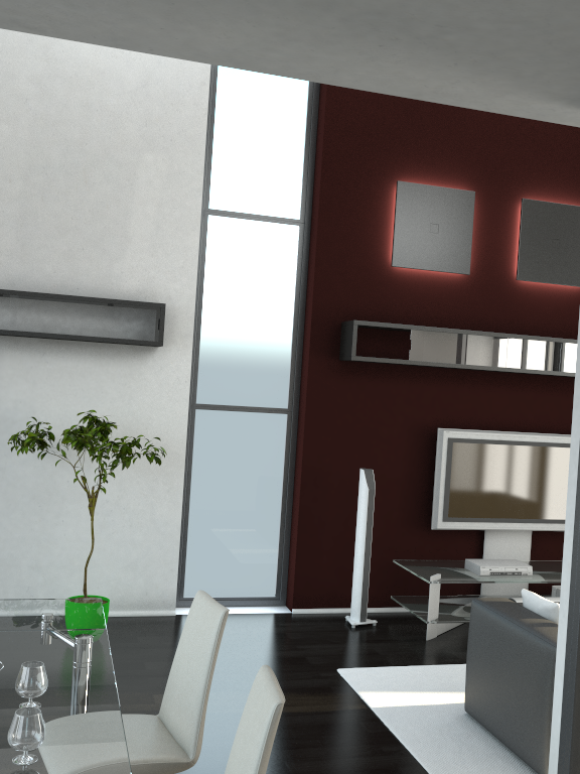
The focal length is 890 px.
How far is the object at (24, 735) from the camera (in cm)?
242.5
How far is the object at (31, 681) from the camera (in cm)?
280.5
